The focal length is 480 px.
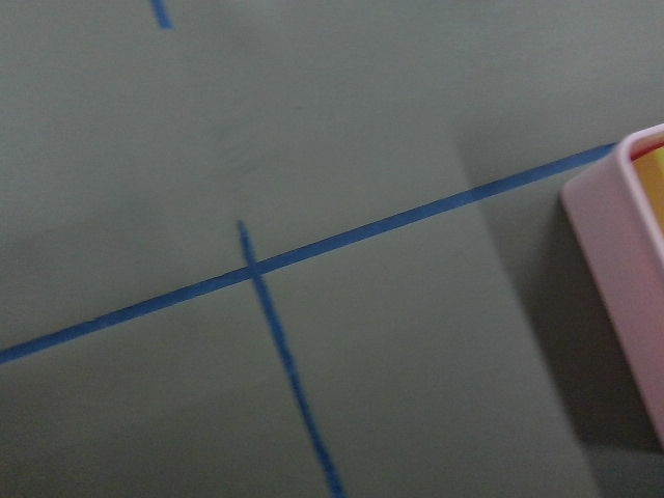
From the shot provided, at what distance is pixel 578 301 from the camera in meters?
0.371

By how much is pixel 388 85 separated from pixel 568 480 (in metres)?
0.334

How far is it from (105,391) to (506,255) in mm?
328

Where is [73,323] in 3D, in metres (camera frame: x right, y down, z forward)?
(-0.202, 0.056, 0.376)

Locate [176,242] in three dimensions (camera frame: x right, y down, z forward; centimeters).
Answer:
(-12.2, -0.8, 37.9)

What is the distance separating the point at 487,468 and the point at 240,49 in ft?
1.245

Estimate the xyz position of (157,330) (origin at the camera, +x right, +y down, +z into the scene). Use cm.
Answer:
(-13.6, 6.1, 37.5)

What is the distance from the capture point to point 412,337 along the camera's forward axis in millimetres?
372

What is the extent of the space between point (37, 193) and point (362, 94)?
270mm

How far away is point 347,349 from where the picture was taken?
372 millimetres

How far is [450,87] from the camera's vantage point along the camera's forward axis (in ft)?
1.259

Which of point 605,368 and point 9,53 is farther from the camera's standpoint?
point 9,53

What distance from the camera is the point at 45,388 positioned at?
374 millimetres

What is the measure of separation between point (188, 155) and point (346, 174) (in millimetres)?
126

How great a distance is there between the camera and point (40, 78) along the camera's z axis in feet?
1.277

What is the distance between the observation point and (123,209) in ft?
1.250

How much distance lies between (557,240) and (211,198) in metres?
0.272

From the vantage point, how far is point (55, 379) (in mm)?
374

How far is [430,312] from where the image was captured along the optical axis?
0.373m
